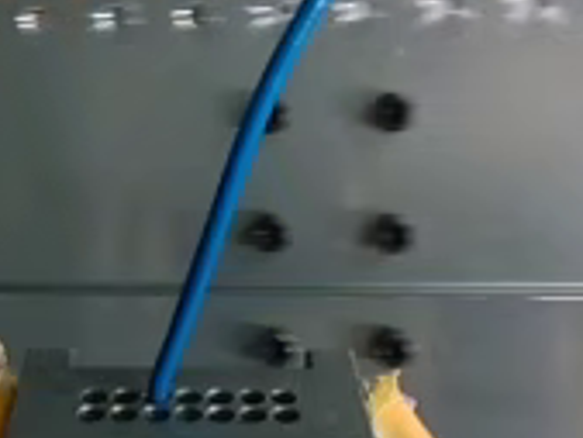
The photo places the point at (188, 46) at a depth of 26.0cm.
As the crow flies, the point at (325, 291) to the point at (153, 98) is 6.6cm.
A string stretched from the point at (474, 356) to the point at (429, 153) would measure 5.3cm.
Measured from the camera, the point at (32, 281) is 26.9cm away.
